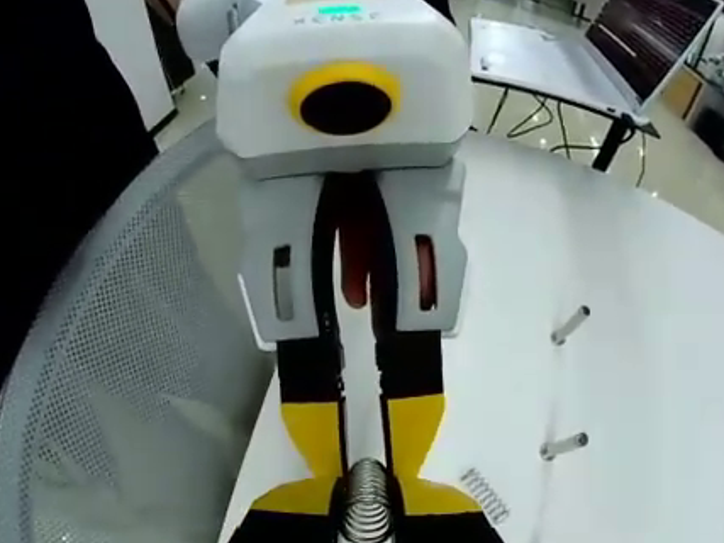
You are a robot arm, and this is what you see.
**Camera-wise, pixel (599, 160) or pixel (607, 486), which is closer?**
Pixel (607, 486)

**Q: distance between pixel (529, 487) and pixel (124, 384)? Roughly is fine. Spell it out.**
Three hundred forty-seven millimetres

**Is the camera more than 700 millimetres away from pixel (241, 421)?**
No

**i need the depth for pixel (124, 384)
Roughly is fine. Spell it out.**
Two hundred thirty-two millimetres

**Estimate the camera's range to pixel (529, 487). Roughly is fine. Spell it out.**
Two hundred thirty-seven millimetres

**Depth reading at pixel (458, 121)? Roughly is fine. Spell it out.**
Ninety-six millimetres

